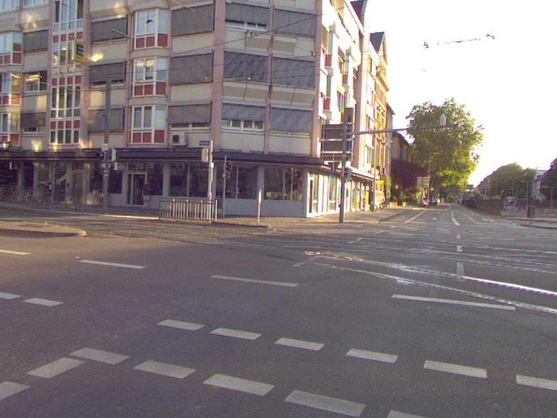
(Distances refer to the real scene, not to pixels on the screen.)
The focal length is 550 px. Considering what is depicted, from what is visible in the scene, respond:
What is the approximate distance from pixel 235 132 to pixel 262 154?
82.0 inches

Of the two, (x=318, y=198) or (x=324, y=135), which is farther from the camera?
(x=318, y=198)

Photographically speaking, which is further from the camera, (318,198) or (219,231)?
(318,198)

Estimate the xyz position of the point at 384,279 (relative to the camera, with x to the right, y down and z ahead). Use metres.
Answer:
(1.72, 1.13, 9.70)

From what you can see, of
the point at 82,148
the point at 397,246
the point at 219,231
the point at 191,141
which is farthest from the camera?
the point at 82,148

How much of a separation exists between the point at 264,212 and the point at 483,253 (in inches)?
843

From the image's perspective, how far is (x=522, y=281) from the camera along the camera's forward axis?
10242mm

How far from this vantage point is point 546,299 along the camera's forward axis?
846 cm

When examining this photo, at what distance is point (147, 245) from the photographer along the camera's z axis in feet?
42.3

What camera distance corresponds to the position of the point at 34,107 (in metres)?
38.9

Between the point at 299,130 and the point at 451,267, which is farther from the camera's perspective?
the point at 299,130

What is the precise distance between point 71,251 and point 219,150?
2180 centimetres

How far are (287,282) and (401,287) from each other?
171cm

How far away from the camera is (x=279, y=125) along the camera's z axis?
34819mm

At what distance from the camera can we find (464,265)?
12.1m

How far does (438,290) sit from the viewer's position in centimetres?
880

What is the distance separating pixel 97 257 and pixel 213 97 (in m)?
24.0

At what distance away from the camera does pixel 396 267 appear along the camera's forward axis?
1119 centimetres

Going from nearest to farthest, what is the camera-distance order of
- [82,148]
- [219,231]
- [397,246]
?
[397,246] → [219,231] → [82,148]

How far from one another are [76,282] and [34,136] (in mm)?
35094

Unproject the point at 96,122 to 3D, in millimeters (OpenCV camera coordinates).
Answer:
(-12514, -5744, 36677)

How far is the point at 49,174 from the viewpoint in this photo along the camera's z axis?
38.5m

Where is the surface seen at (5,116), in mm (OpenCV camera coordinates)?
(-21089, -6884, 40040)
